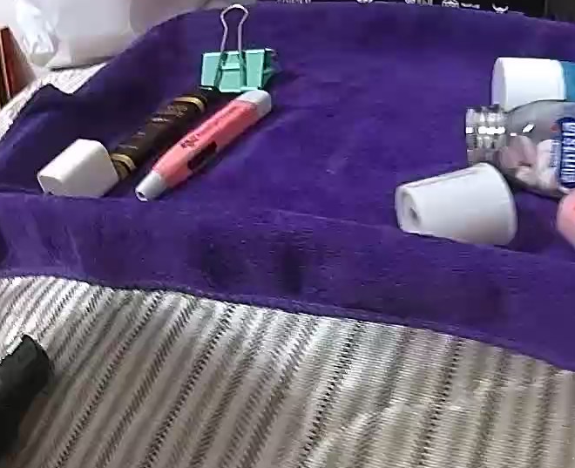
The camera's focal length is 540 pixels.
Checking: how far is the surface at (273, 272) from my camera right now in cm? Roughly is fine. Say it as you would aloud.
seventeen centimetres
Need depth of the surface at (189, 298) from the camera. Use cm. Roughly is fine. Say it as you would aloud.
twenty centimetres
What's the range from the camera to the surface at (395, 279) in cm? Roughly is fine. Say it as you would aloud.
fifteen centimetres
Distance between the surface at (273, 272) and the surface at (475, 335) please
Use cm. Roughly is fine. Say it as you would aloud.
seven centimetres
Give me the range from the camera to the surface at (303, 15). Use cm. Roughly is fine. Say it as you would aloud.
thirty-two centimetres
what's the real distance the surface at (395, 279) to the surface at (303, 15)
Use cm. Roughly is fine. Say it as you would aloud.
twenty-three centimetres
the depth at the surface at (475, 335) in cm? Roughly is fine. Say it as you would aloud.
fifteen centimetres
